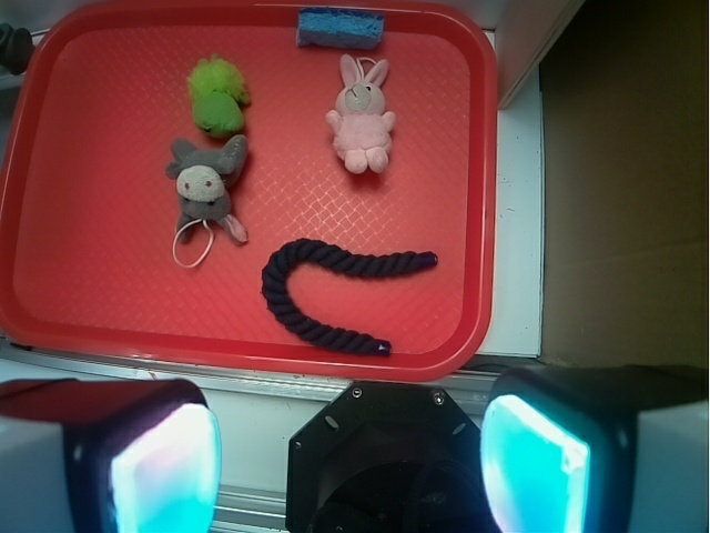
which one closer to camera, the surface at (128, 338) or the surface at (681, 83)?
surface at (681, 83)
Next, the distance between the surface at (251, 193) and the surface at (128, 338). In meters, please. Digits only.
0.150
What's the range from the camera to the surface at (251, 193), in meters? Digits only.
0.294
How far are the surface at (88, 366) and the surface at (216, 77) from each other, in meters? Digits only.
0.253
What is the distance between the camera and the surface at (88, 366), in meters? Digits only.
0.289
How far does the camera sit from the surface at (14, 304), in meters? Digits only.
0.290
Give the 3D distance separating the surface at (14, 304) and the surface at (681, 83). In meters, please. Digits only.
0.482
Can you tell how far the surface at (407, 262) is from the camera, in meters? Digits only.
0.279
